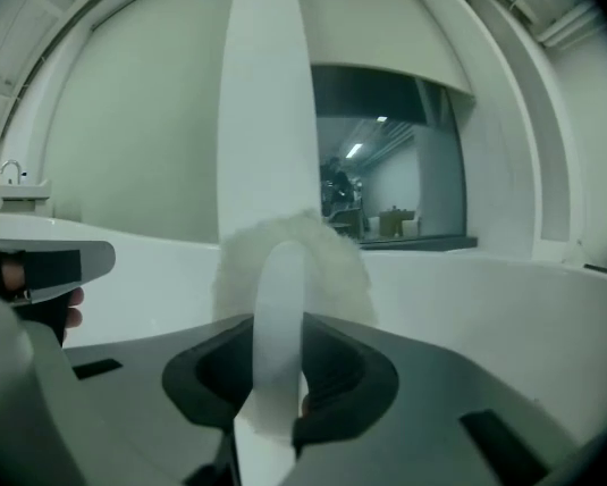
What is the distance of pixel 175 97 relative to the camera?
0.38 metres

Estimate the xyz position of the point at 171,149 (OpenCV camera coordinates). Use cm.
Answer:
(-41.8, -29.4, 40.9)

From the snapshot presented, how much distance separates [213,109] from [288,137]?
35.1 centimetres

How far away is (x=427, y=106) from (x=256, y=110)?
103.4 centimetres

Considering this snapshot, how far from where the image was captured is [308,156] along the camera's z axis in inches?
11.68

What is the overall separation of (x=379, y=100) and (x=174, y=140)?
94.8cm

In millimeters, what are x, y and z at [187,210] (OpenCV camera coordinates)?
(-346, -93, 442)

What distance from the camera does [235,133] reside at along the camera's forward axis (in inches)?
10.98

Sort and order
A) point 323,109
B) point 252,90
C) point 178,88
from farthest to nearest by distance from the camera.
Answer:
point 323,109 → point 178,88 → point 252,90

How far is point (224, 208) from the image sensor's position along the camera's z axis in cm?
29.9

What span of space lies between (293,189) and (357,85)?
828 mm

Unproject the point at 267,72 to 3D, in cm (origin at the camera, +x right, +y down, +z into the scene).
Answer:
(-7.0, -36.0, 25.8)

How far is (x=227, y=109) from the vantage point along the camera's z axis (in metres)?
0.27

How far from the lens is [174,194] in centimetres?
43.1

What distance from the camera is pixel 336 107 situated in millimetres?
677

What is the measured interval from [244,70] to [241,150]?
0.645 feet

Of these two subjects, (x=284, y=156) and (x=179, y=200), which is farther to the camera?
(x=179, y=200)

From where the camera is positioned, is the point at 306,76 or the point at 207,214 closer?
the point at 306,76

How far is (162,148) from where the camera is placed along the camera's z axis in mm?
405

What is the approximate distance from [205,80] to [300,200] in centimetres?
58.0

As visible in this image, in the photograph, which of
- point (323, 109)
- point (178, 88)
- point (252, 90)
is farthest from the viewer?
point (323, 109)

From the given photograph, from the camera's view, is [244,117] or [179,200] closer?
[244,117]

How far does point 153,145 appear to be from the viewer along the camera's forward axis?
0.40m
